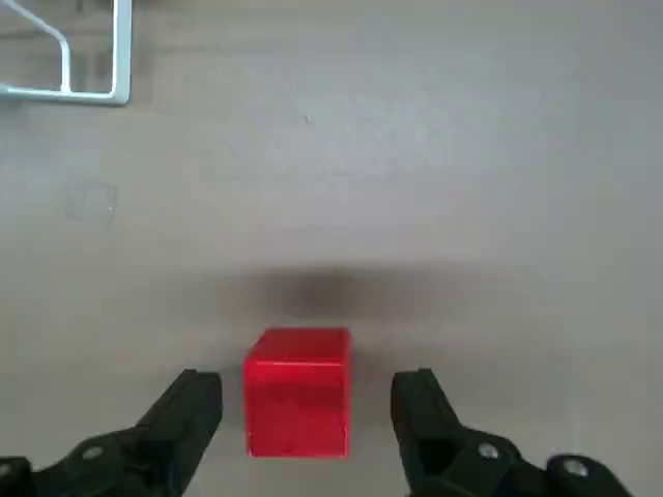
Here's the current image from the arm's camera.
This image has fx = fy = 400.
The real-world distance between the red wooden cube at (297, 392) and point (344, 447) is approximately 34 mm.
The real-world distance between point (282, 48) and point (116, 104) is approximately 97 mm.
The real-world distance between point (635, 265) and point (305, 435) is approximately 198 mm.
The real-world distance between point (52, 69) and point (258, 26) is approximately 117 mm.
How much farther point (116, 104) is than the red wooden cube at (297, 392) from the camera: 40 mm.
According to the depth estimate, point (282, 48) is 214 mm from the camera.
